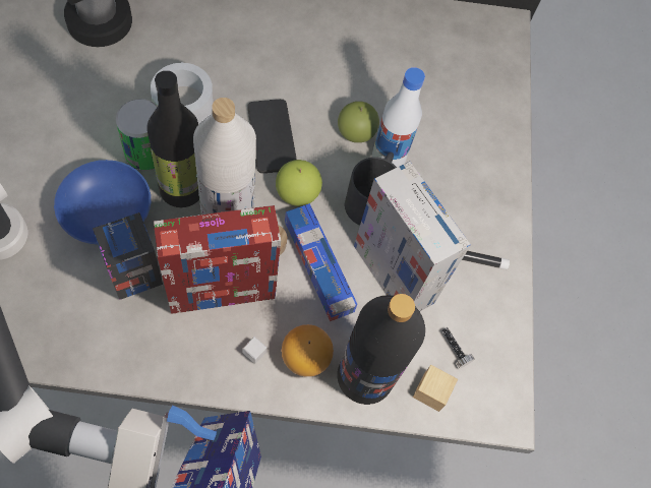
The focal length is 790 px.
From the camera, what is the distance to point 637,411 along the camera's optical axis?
84.22 inches

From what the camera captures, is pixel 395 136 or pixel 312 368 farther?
pixel 395 136

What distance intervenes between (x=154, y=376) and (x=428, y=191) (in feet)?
1.620

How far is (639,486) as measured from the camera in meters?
2.055

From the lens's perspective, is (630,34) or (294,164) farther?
(630,34)

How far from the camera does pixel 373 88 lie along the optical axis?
1.446 m

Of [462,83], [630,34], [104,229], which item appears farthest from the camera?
[630,34]

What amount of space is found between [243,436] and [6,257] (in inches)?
19.95

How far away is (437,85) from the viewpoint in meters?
1.462

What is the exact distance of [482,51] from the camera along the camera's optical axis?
1505mm

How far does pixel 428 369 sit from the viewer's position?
3.887ft

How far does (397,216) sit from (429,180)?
0.303m

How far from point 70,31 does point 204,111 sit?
0.303 metres

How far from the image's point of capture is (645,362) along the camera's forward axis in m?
2.200

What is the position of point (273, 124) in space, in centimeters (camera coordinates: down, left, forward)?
(-21.0, 9.2, 138.4)

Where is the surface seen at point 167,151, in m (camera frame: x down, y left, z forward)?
(-0.135, 0.232, 1.149)

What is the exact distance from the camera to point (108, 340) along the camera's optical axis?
1.202 meters
